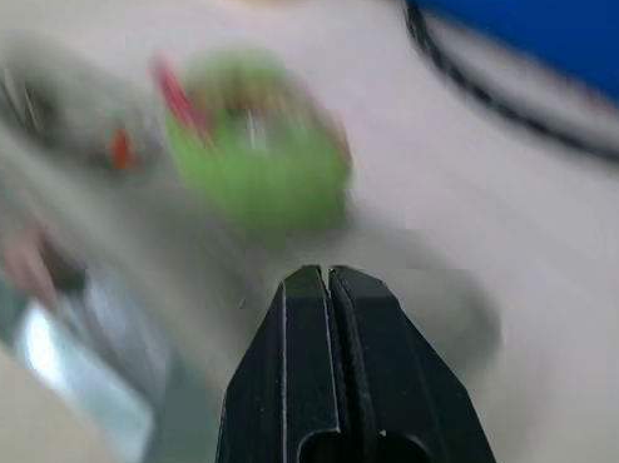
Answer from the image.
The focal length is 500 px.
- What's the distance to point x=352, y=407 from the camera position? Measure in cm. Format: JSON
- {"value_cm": 6.3}
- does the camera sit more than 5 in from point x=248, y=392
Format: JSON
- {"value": false}
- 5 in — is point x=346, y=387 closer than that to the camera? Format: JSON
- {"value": true}
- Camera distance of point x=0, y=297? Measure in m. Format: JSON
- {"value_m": 0.187}
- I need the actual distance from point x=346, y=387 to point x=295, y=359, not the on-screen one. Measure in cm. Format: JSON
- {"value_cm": 0.8}
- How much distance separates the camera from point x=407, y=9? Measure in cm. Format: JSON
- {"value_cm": 50.6}
